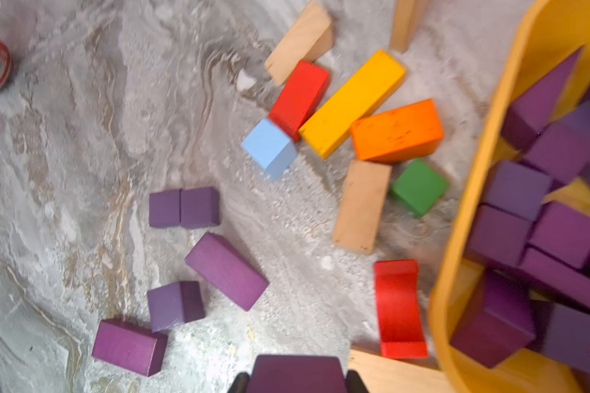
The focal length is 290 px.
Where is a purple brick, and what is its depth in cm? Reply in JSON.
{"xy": [130, 347], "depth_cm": 23.6}
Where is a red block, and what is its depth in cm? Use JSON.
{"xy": [302, 94], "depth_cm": 23.9}
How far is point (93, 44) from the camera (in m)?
0.32
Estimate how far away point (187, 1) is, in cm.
30.1
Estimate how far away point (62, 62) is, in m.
0.32
